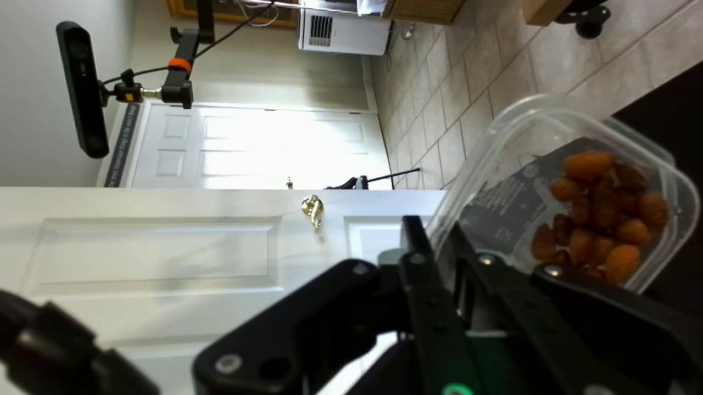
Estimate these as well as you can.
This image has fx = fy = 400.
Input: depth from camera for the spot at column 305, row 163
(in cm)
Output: 366.3 cm
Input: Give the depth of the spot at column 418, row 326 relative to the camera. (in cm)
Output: 8.9 cm
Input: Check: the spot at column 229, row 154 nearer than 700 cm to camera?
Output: Yes
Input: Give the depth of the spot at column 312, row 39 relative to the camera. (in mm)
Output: 3537 mm
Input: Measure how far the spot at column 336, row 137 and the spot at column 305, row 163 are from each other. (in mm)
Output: 452 mm
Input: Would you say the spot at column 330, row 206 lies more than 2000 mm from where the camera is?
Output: No
